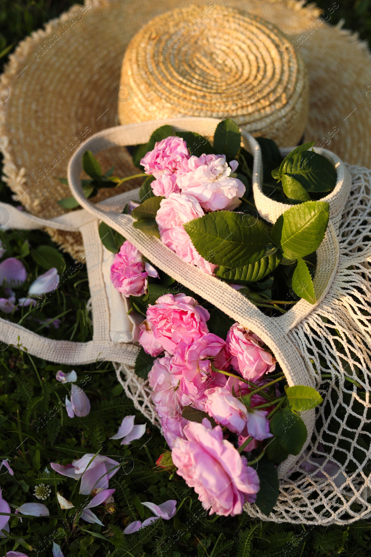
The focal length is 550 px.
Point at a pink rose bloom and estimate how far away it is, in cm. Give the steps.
Location: (215, 469)
Endpoints: (184, 426), (242, 507)
Apparent size = sqrt((242 - 184)^2 + (507 - 426)^2) = 100 px
Actual size ≈ 6.3 cm
Distance from the camera = focal length * actual size / apparent size = 550 * 6.3 / 100 = 34.6 cm
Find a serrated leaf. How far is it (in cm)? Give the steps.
Location: (228, 238)
Endpoints: (185, 229), (270, 241)
Apparent size = sqrt((270 - 185)^2 + (241 - 229)^2) = 86 px
Actual size ≈ 6.3 cm
Distance from the camera = focal length * actual size / apparent size = 550 * 6.3 / 86 = 40.3 cm
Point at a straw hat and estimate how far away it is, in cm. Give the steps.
Location: (216, 72)
Endpoints: (124, 56), (306, 89)
Apparent size = sqrt((306 - 124)^2 + (89 - 56)^2) = 185 px
Actual size ≈ 19.9 cm
Distance from the camera = focal length * actual size / apparent size = 550 * 19.9 / 185 = 59.2 cm
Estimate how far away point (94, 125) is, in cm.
69.6
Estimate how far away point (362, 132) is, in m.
0.69
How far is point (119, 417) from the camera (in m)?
0.55
